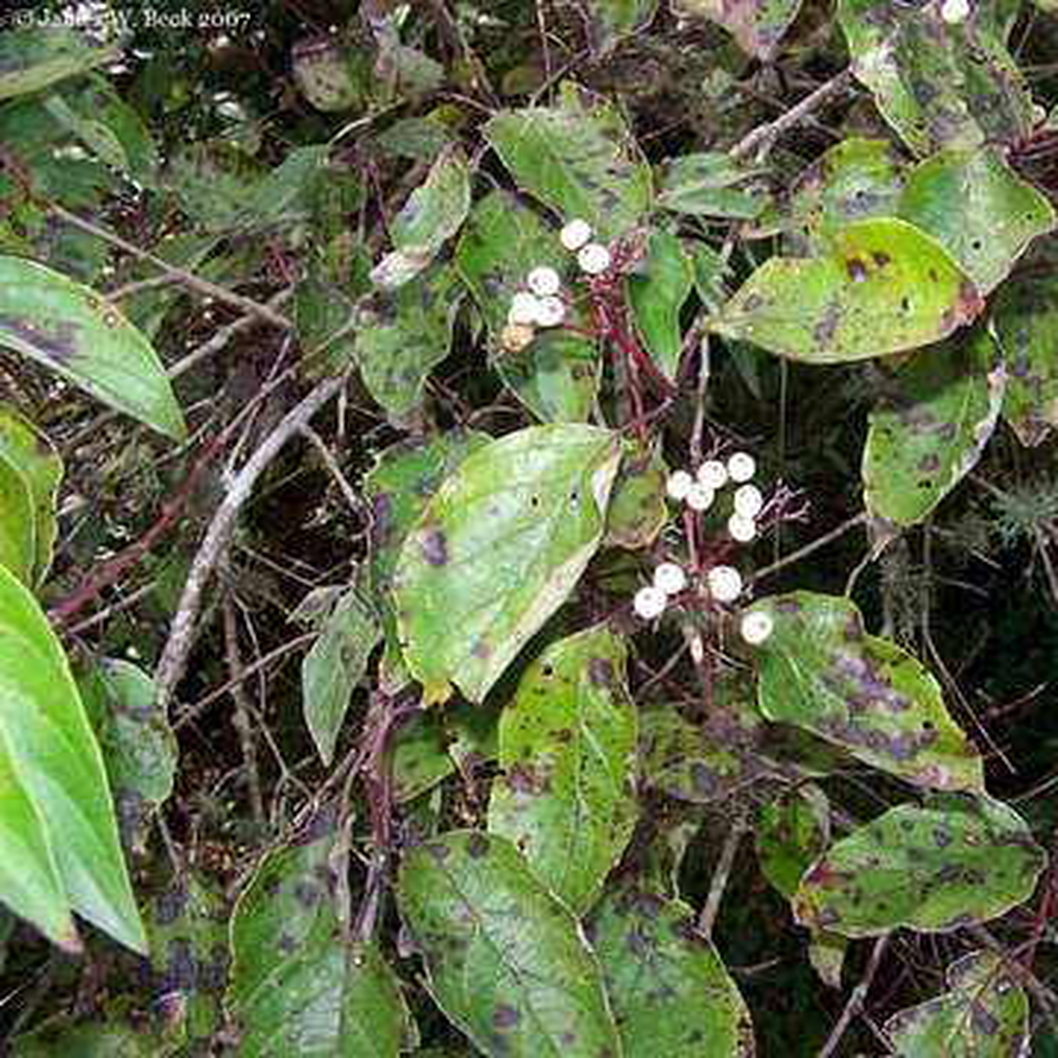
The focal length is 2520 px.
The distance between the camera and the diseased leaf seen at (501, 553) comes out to 50.5 cm.
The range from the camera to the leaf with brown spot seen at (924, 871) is 58.2 cm.
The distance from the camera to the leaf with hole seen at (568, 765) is 53.5 cm.
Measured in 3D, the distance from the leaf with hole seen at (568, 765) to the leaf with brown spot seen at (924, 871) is 9.7 cm.
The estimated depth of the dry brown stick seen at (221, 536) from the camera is 58.1 cm.
